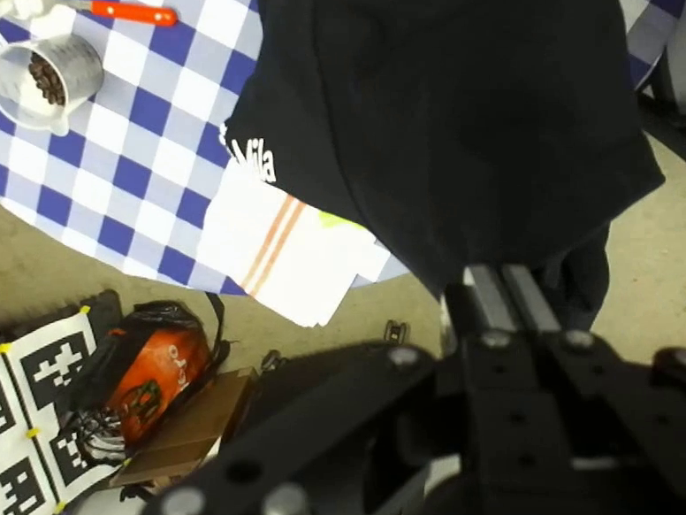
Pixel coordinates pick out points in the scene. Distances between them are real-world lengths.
[INFO] Distance (pixel (674, 341), pixel (114, 283)): 4.8 ft
[INFO] real distance pixel (111, 406) to pixel (106, 477): 1.1 ft
[INFO] camera range to pixel (674, 341): 5.1 ft
